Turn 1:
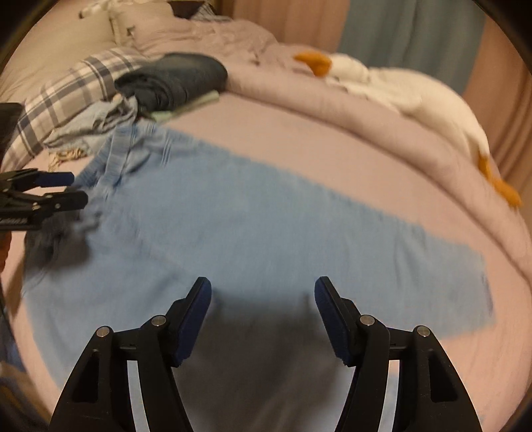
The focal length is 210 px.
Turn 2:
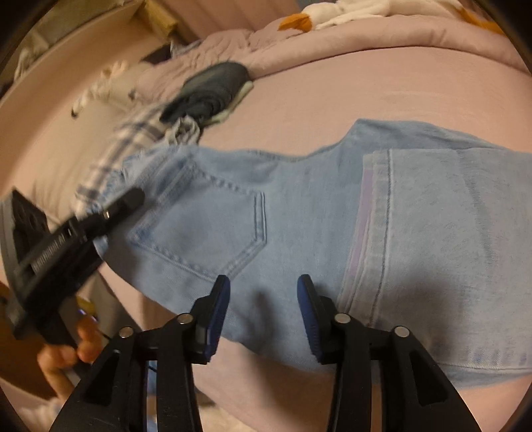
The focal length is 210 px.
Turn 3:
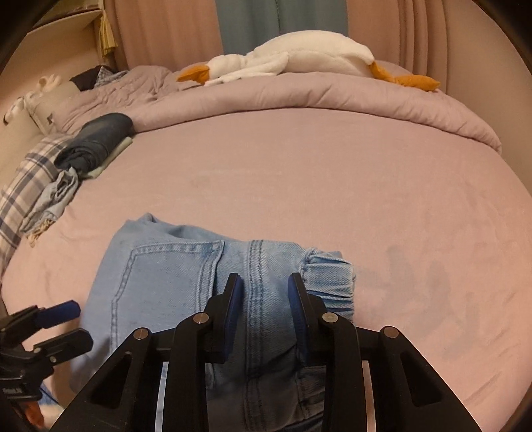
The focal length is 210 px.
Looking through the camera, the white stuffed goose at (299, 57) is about 0.44m away.
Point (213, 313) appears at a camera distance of 0.08m.
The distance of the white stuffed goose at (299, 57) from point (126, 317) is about 0.68m.
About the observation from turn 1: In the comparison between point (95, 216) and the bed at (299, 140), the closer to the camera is point (95, 216).
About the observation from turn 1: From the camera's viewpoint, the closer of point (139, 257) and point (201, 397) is point (201, 397).
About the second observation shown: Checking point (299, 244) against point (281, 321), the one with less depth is point (281, 321).
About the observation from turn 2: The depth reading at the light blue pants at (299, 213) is 0.17m.
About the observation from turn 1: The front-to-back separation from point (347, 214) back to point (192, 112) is 0.13m.
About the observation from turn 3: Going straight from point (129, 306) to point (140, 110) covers 0.60m.
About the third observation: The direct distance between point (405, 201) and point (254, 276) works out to 0.20m.
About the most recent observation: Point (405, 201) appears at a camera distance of 0.20m.
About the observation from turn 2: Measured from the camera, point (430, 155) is 0.12m away.
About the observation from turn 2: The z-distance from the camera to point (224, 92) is 0.39m.
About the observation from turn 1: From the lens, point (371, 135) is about 0.34m away.
